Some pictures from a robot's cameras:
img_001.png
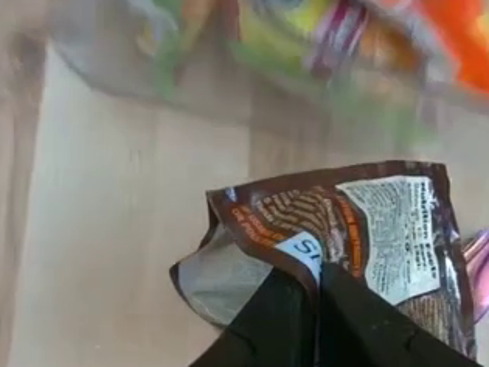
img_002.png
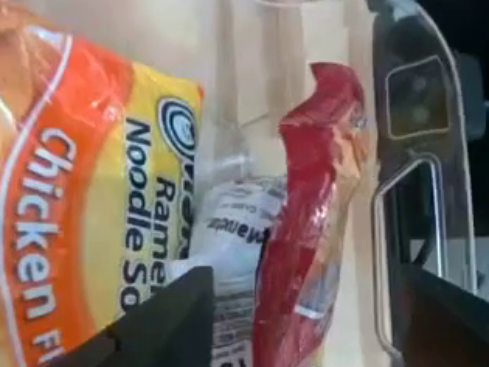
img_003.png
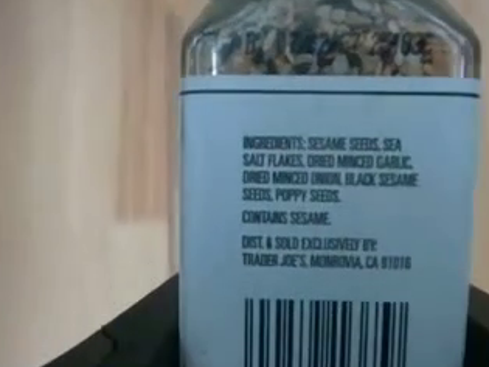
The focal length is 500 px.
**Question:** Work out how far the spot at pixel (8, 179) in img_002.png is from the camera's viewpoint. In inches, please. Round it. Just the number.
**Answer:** 4

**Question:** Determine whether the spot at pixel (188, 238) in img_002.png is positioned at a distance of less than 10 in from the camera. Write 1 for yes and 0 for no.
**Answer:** 1

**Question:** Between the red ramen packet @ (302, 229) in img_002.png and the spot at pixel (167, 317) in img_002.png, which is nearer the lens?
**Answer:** spot at pixel (167, 317) in img_002.png

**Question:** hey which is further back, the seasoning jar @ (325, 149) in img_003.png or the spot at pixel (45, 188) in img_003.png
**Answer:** spot at pixel (45, 188) in img_003.png

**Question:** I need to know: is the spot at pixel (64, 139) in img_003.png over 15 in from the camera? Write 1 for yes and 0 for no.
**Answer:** 0

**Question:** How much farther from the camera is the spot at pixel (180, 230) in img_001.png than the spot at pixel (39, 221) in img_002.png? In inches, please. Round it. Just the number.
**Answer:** 3

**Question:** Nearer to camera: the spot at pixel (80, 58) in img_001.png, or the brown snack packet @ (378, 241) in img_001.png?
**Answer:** brown snack packet @ (378, 241) in img_001.png

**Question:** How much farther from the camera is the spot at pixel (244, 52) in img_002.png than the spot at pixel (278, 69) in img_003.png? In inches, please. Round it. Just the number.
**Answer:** 7

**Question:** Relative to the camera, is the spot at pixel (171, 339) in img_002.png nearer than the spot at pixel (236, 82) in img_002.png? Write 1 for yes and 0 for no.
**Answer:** 1

